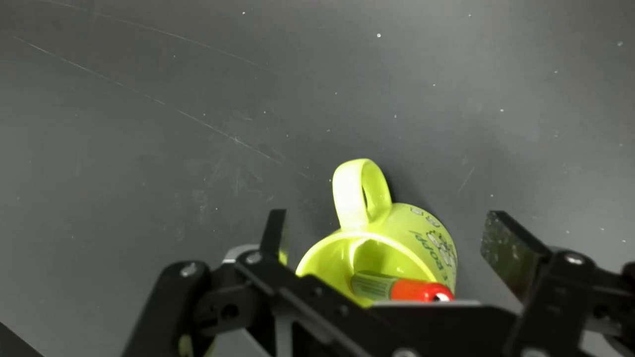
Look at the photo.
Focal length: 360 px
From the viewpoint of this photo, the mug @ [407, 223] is 22.2 cm away.
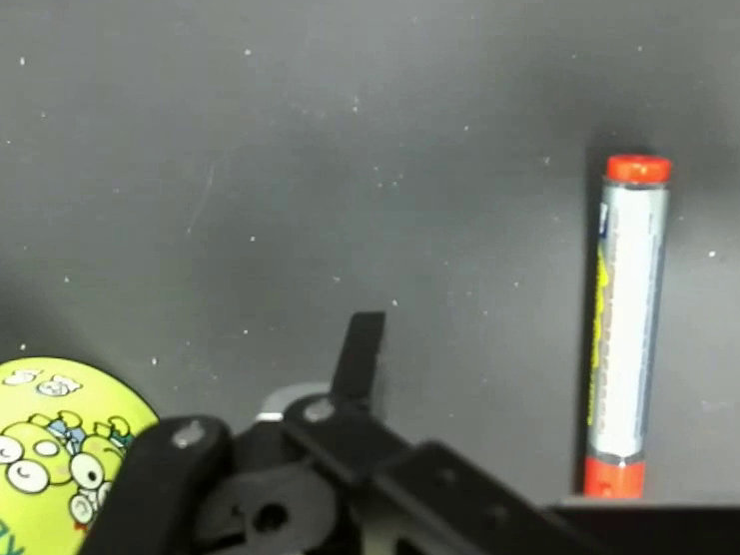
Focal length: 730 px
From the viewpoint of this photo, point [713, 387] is 22.5 cm away.
